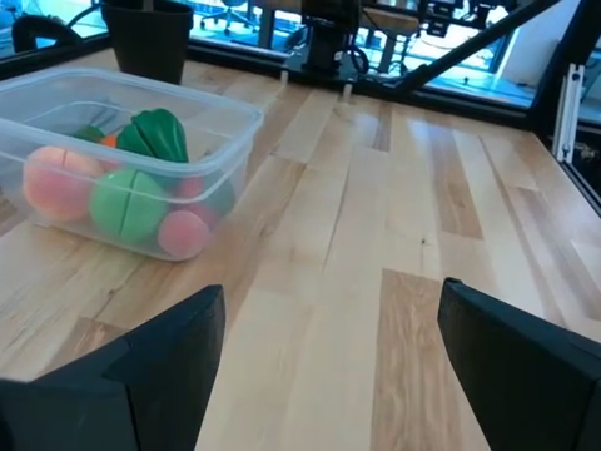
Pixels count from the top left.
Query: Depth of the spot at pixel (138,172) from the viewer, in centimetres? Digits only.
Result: 23
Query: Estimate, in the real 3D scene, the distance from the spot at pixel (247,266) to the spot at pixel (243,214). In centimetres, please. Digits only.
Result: 7
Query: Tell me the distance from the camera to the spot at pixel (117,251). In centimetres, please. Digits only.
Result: 28
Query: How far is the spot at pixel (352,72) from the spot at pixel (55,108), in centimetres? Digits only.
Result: 49
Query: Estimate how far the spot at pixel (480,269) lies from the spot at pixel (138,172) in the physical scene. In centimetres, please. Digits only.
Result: 27
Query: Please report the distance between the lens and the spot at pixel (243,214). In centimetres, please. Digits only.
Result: 34
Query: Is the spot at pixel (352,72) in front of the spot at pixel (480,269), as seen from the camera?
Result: no
